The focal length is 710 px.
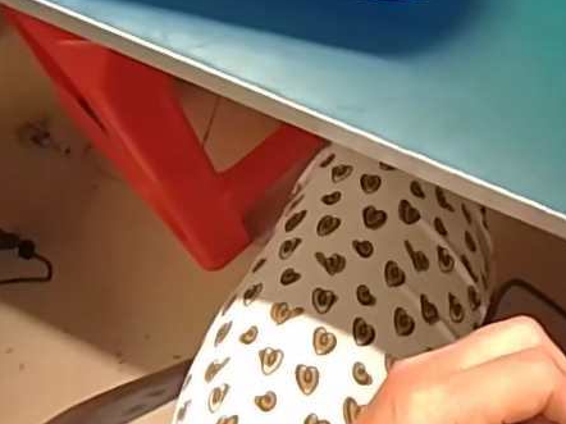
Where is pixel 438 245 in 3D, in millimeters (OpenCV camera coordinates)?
(113, 24, 508)

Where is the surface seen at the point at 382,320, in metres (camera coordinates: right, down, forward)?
(0.066, 0.071, 0.467)

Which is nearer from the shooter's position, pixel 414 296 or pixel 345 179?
pixel 414 296

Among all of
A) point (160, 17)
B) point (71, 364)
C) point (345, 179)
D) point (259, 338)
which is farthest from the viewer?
point (71, 364)

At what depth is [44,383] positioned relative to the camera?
1039mm

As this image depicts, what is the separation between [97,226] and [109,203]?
0.036 m

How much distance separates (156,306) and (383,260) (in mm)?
576

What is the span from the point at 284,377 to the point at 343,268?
0.082m

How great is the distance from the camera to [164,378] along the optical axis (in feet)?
1.709

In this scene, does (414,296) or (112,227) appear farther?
(112,227)

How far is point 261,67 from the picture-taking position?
0.280 m

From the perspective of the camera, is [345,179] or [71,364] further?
[71,364]

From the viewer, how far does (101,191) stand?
1087mm

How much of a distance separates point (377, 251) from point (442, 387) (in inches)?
10.32

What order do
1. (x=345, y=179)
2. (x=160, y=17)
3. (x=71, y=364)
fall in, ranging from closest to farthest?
(x=160, y=17), (x=345, y=179), (x=71, y=364)

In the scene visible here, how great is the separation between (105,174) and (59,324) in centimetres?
22.0

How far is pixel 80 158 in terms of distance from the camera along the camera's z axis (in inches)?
44.12

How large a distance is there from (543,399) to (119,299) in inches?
33.57

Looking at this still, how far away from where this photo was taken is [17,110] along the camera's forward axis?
1.317 m

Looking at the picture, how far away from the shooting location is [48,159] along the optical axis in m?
1.144

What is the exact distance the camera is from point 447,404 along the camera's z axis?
0.753 feet

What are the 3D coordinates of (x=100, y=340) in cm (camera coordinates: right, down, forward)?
(-24.1, 17.3, 103.1)

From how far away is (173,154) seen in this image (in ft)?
2.631
